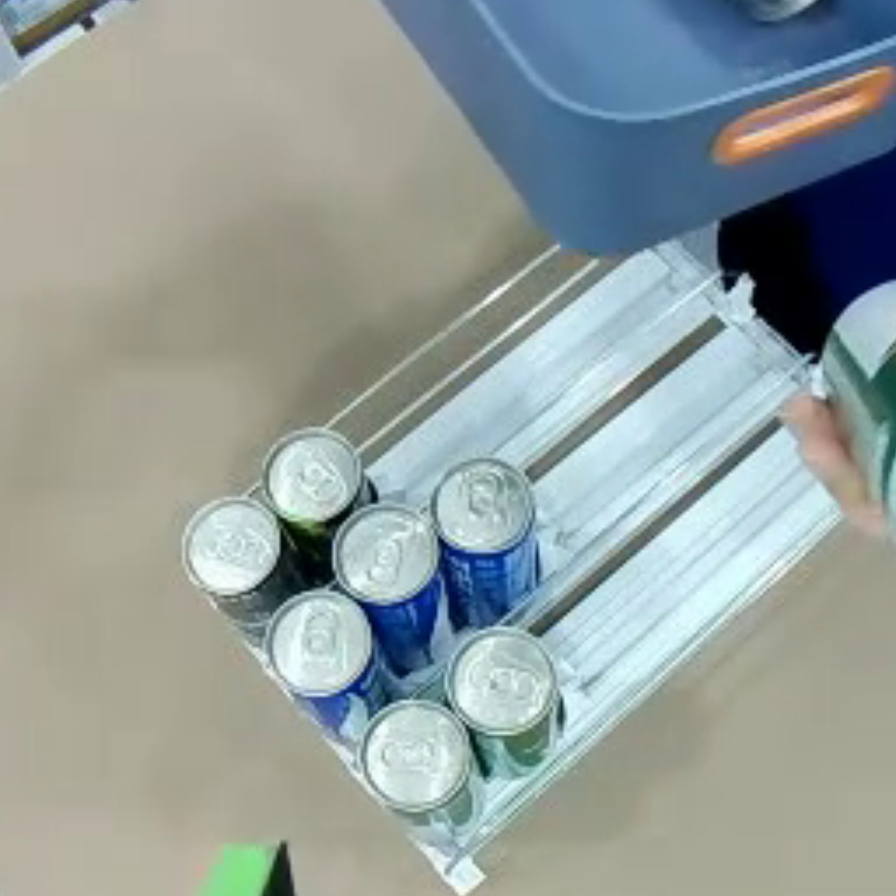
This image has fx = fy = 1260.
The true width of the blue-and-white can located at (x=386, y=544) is 4.3 cm.
